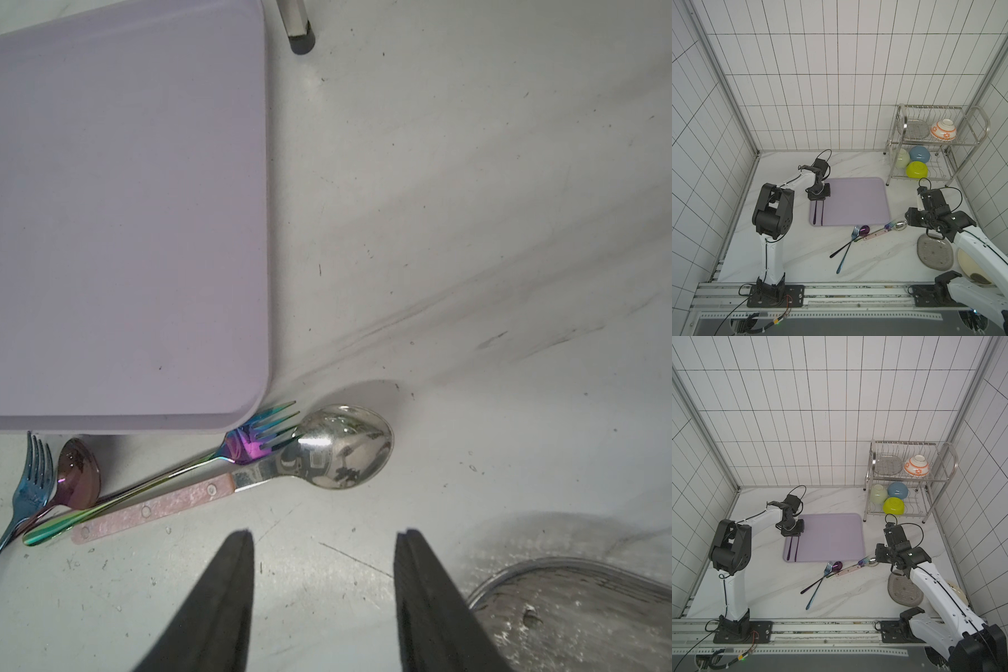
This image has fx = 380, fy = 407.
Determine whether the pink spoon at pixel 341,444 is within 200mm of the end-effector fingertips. yep
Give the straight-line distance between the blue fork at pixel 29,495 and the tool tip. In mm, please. 250
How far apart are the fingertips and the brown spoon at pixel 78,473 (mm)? 207
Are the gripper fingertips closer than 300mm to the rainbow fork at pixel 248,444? yep
